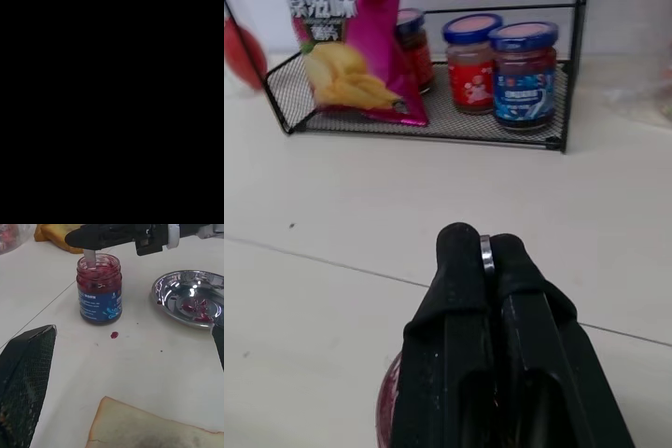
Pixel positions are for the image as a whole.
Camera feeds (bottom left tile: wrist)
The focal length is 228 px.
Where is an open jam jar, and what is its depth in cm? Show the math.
Pixel: (98, 288)
Opposite edges: (99, 253), (99, 324)
Size in the image = 324 - 253 = 71 px
Actual size: about 9.0 cm
Distance = focal length * actual size / size in the image = 228 * 9.0 / 71 = 28.9 cm
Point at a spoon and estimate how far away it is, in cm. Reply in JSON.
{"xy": [89, 259], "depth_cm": 26.7}
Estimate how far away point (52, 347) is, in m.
0.09
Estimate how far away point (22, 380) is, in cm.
6.7
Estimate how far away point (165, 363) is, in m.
0.25
